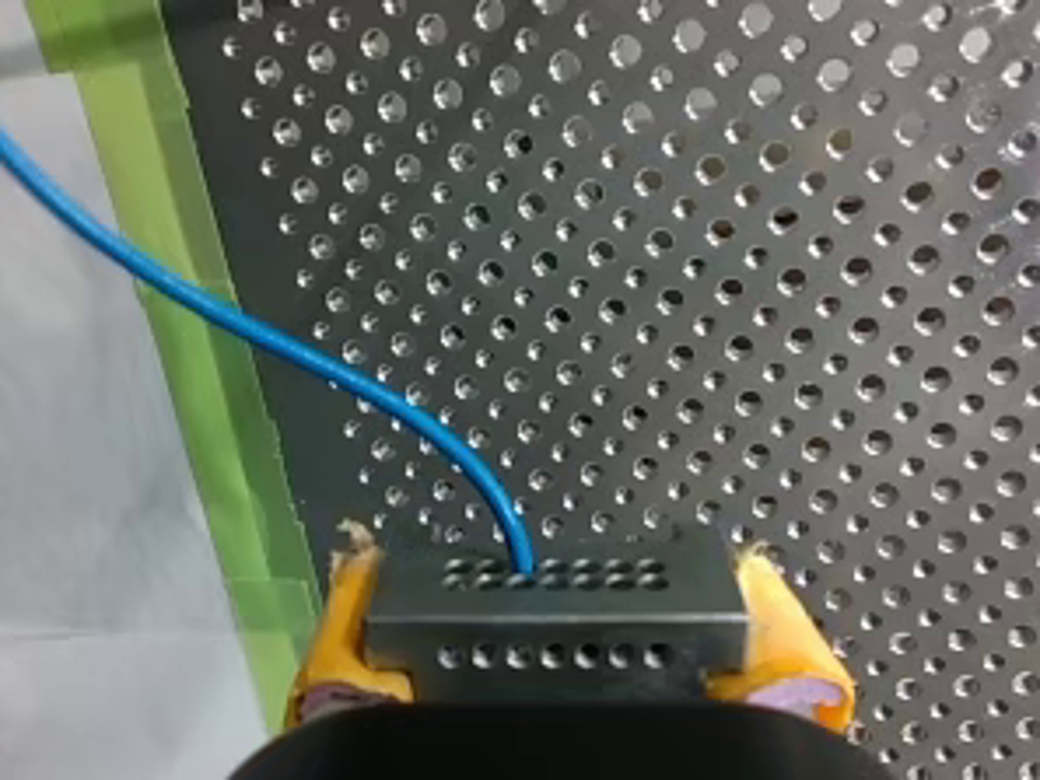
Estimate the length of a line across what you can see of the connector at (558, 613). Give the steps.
True span ≈ 3.9 cm
Endpoints: (369, 617), (743, 611)
Span in pixels = sqrt((743 - 369)^2 + (617 - 611)^2) = 374 px
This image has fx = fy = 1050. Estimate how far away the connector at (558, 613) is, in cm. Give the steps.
Depth = focal length * true span / span in pixels = 1050 * 3.9 / 374 = 10.9 cm
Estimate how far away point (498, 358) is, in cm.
38.0
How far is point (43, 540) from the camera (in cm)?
48.1
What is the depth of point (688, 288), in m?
0.35
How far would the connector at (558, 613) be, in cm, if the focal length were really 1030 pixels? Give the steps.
Depth = focal length * true span / span in pixels = 1030 * 3.9 / 374 = 10.7 cm
